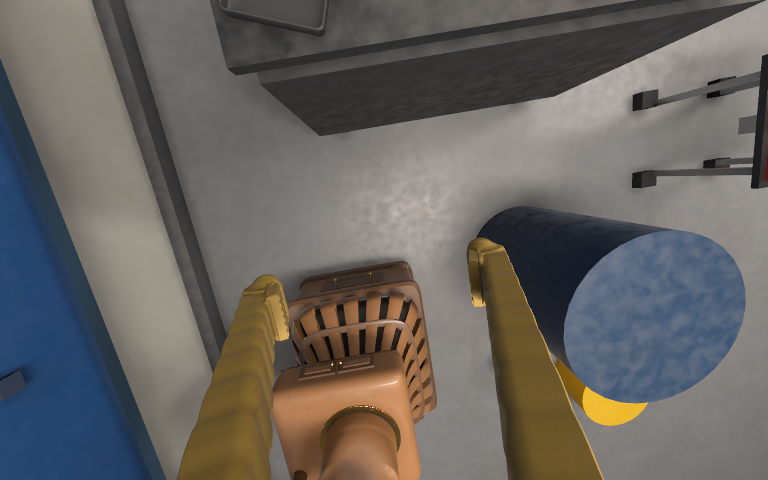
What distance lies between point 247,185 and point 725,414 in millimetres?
2881

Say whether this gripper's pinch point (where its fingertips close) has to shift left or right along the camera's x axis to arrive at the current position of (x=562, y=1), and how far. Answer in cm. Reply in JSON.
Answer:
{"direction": "right", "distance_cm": 26.6}

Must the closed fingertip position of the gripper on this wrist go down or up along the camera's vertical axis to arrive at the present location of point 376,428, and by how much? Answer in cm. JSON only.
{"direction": "down", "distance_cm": 42.3}

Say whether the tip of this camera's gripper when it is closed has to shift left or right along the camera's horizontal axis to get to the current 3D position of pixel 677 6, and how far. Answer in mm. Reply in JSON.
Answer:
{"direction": "right", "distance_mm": 543}

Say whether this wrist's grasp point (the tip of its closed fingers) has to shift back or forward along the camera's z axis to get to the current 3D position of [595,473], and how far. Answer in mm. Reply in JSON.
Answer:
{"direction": "back", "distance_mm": 173}

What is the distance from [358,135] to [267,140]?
1.303ft

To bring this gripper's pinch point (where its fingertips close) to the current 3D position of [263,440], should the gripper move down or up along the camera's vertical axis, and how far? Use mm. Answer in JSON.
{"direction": "down", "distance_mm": 36}

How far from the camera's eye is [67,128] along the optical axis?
2.980 feet

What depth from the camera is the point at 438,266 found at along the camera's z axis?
1.436 metres

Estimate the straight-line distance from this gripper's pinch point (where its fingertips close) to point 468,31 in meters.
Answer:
0.425

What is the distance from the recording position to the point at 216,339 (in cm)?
137.1

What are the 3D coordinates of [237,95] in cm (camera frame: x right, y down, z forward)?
(-61.9, -61.1, 124.5)

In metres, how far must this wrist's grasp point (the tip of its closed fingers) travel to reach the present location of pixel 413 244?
1.186

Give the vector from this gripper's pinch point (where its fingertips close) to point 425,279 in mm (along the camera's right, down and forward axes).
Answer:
(209, 162, 1215)

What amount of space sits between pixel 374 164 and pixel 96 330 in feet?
3.529

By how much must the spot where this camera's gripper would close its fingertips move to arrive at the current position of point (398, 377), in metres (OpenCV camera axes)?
(0.043, 0.322, 0.526)

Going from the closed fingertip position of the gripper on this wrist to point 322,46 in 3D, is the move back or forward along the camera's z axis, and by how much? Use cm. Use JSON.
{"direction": "forward", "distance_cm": 19.6}

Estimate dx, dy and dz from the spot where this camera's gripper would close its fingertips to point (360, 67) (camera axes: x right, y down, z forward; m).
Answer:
(-0.037, -0.345, 0.305)

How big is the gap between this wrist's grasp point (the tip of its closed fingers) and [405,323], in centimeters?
80.5

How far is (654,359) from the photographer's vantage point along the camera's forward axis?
78.0cm
